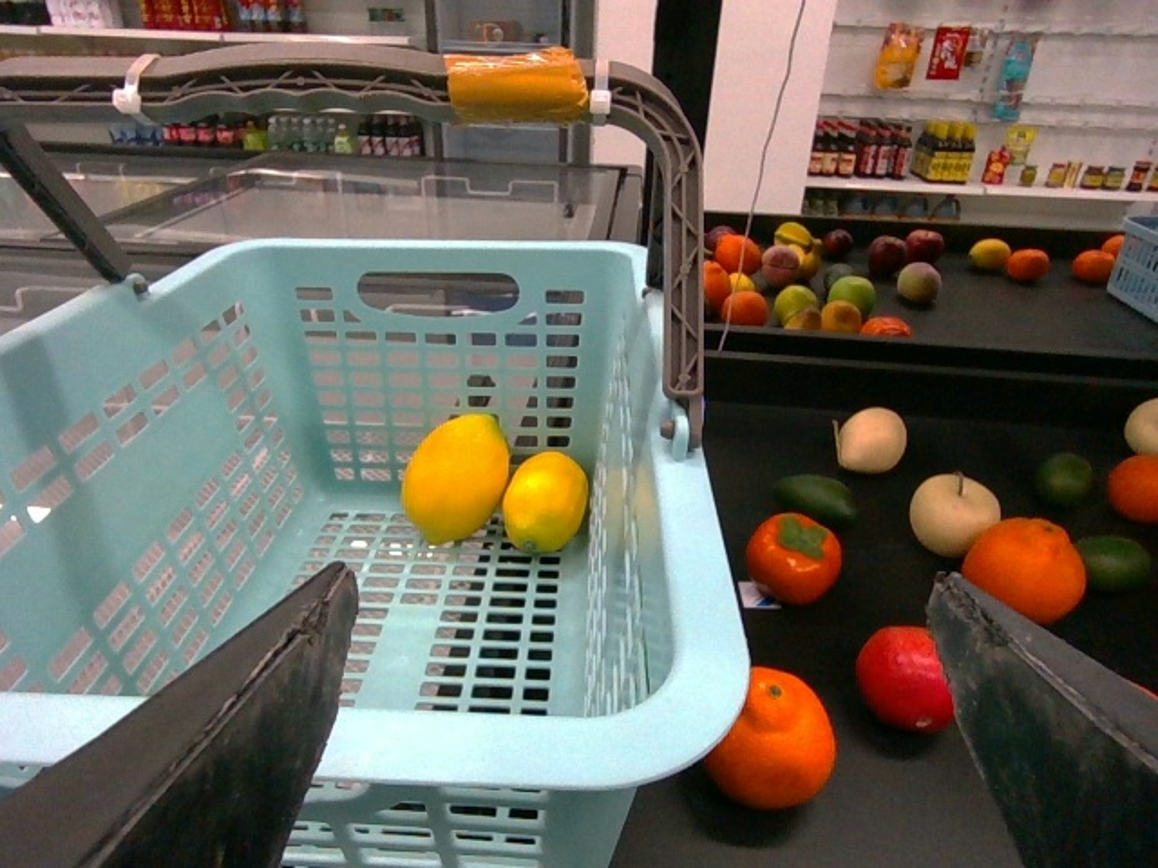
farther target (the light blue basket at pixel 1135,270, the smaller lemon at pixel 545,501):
The light blue basket
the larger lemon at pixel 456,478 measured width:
67 millimetres
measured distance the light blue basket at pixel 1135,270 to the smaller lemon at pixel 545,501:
1450 millimetres
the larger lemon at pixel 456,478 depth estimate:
461 millimetres
